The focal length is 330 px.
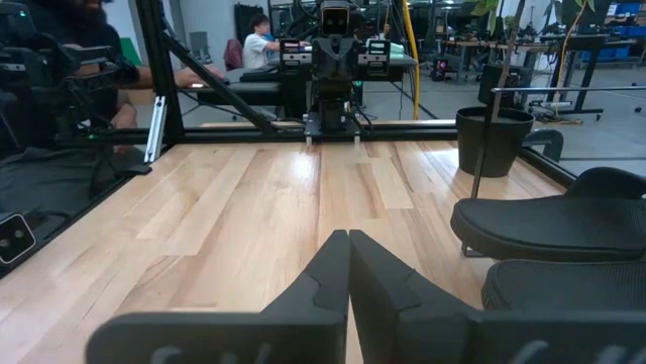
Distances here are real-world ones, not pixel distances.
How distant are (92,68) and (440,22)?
5.616m

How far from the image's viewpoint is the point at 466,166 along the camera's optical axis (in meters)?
0.571

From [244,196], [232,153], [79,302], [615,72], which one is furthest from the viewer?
[615,72]

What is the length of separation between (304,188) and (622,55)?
6.018 m

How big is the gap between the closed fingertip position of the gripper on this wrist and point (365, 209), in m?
0.360

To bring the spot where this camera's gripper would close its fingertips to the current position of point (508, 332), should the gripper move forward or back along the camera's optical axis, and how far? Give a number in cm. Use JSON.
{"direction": "back", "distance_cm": 7.4}

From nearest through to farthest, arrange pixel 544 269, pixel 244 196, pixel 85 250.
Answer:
pixel 544 269 → pixel 85 250 → pixel 244 196

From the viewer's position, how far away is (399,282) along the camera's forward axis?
0.226 ft

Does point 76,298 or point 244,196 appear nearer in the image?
point 76,298

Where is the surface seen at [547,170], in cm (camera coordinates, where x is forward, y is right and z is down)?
(55.5, 38.8, -2.3)

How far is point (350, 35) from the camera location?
1.793ft

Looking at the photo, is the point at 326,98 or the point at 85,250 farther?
the point at 326,98

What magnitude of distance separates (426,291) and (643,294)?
0.240m

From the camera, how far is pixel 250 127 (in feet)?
2.613

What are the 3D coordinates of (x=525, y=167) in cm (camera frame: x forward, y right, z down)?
(58.9, 37.1, -2.9)

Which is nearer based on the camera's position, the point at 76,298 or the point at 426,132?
the point at 76,298

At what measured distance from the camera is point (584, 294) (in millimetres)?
207

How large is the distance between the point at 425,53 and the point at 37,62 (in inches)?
225.68

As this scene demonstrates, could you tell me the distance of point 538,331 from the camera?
0.117 feet

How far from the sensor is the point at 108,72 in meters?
0.833

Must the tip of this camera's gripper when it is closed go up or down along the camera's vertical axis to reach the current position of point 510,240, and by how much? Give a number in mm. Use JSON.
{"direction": "down", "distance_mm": 28}

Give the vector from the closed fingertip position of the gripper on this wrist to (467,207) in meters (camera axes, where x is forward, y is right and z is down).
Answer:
(0.197, 0.128, 0.004)

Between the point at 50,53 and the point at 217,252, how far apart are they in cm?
60.3

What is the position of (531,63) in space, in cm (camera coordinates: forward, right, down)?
(421.4, 274.1, -156.5)

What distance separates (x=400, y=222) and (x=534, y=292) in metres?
0.226

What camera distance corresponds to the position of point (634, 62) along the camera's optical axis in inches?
175.71

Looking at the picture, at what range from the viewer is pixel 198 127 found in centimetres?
81.6
